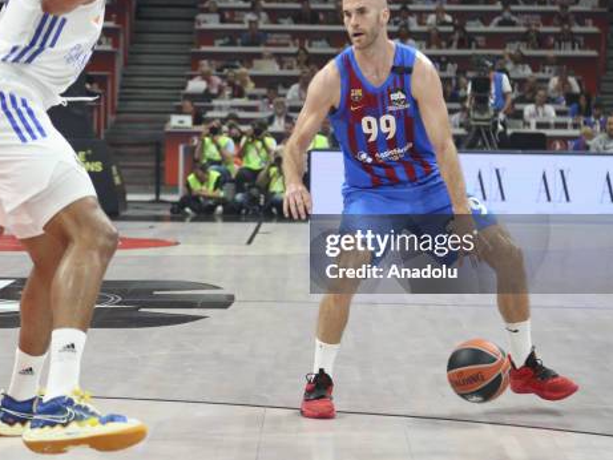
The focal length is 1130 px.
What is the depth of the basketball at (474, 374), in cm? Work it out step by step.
Opposite edges: (478, 338), (478, 403)
True size: about 27.0 cm
Size in the image = 403 - 338 = 65 px
Depth = focal length * true size / size in the image = 1130 * 27.0 / 65 = 469.4 cm
